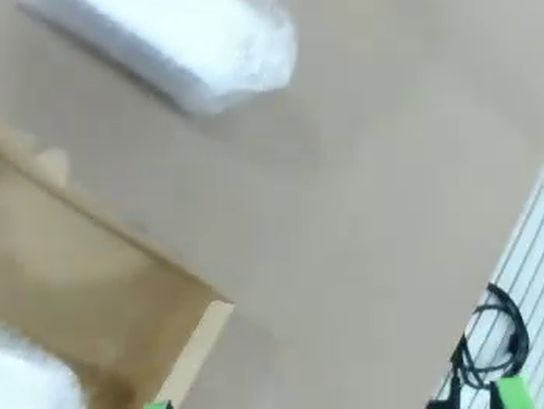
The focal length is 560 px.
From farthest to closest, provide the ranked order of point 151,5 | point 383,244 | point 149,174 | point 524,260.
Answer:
point 524,260 > point 383,244 > point 149,174 > point 151,5

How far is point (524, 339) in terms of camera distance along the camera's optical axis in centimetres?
68.1

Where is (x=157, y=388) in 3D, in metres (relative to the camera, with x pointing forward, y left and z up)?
(0.298, 0.065, -0.100)

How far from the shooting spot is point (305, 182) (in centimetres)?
41.4

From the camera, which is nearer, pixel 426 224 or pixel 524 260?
pixel 426 224

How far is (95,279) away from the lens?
0.352 metres

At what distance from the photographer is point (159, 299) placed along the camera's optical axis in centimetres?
37.0

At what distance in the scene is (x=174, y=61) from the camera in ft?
0.979

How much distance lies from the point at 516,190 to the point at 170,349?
14.14 inches

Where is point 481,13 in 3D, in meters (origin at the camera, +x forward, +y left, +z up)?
(0.482, -0.190, 0.181)

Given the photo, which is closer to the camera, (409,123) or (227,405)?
(227,405)

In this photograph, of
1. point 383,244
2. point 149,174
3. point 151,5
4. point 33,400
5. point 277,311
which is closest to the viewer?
point 33,400

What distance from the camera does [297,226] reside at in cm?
41.3

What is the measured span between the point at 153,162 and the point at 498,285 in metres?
0.494

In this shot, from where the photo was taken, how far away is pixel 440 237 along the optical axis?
0.467m

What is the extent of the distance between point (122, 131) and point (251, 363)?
7.33 inches

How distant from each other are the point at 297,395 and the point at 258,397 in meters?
0.032

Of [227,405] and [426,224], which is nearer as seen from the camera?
[227,405]

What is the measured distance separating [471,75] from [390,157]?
0.120 metres

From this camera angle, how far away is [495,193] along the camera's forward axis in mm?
493

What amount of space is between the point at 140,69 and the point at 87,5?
6.6cm

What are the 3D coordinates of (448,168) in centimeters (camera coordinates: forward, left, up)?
(46.9, -15.1, 3.2)

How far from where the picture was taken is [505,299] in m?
0.671
